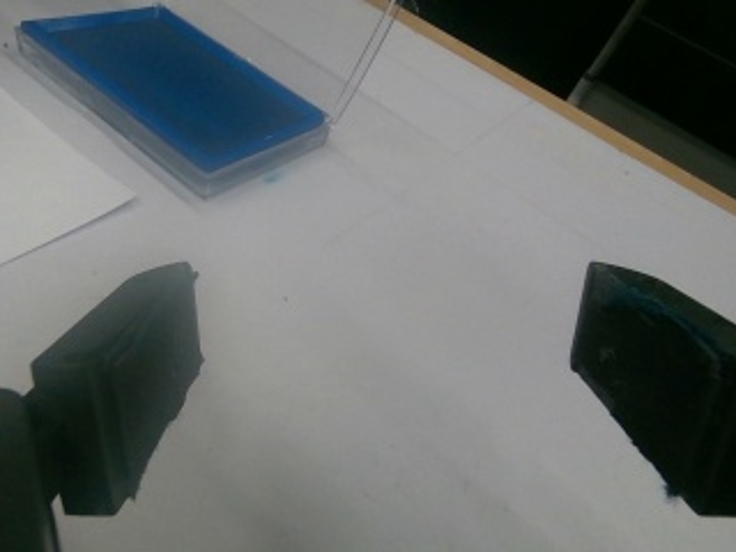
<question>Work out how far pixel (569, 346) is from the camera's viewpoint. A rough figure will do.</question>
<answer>About 0.22 meters from the camera.</answer>
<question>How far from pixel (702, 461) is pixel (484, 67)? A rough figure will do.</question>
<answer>0.48 meters or so.</answer>
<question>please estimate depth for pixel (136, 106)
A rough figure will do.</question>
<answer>Somewhere near 0.22 meters.</answer>
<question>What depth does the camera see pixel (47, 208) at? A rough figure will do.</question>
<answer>Depth: 0.18 meters.</answer>
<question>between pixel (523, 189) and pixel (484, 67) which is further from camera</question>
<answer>Pixel (484, 67) is the farther one.</answer>
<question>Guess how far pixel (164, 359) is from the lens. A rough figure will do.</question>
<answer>About 0.08 meters.</answer>
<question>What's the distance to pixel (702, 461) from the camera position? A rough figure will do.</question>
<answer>Looks like 0.07 meters.</answer>
